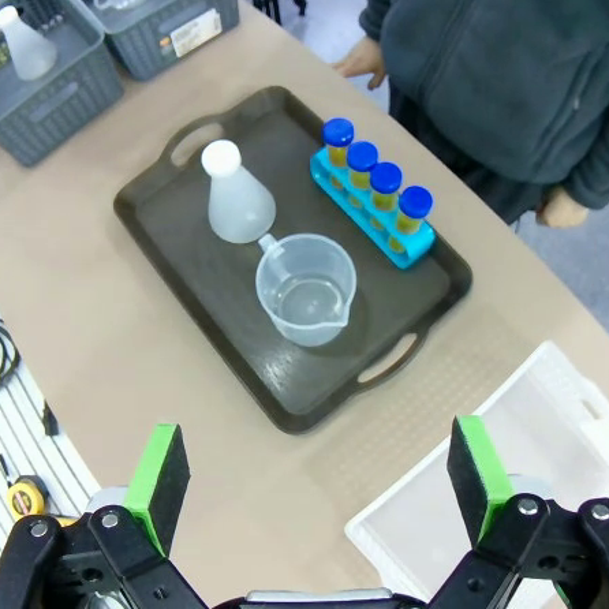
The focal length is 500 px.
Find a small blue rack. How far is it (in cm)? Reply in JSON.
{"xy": [417, 243], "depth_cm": 54.1}
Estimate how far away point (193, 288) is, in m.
0.593
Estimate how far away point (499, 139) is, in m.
0.591
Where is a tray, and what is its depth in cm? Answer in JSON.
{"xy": [299, 384], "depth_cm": 55.3}
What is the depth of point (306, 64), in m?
0.697
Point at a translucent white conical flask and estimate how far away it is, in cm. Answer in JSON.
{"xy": [242, 209], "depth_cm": 55.1}
